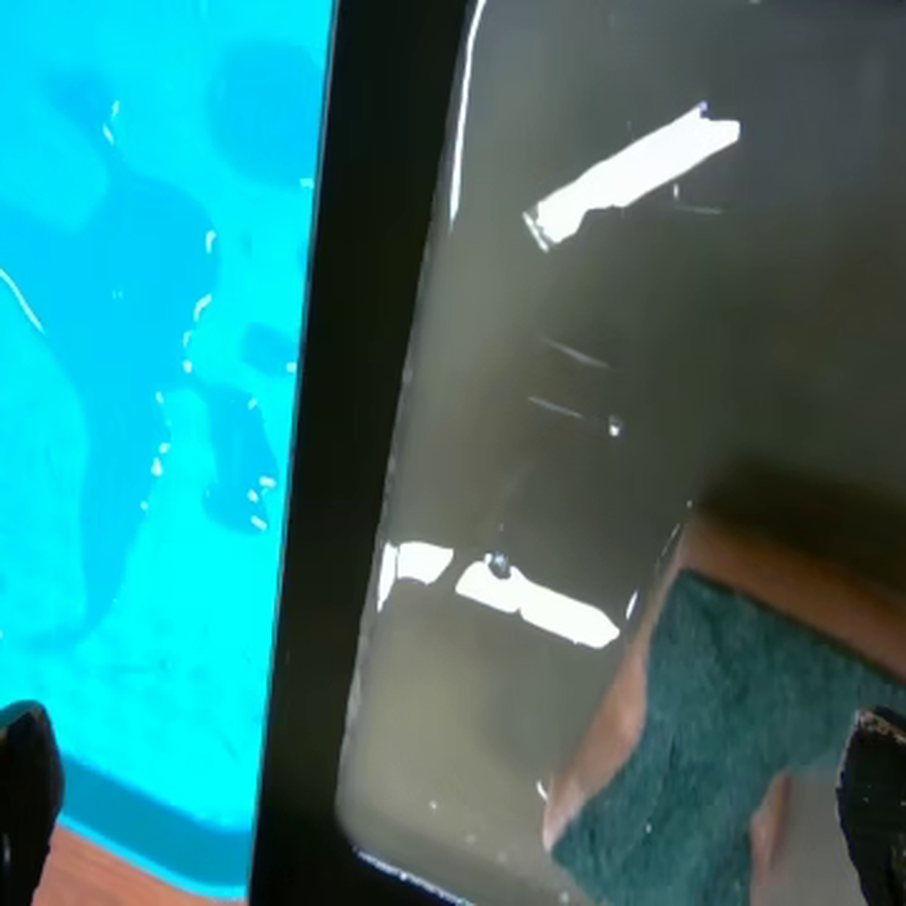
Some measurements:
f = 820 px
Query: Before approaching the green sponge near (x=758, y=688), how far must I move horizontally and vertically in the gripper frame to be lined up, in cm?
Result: right: 6.3 cm / down: 4.1 cm
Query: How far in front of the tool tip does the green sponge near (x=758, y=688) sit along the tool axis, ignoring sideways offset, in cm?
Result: 5.8 cm
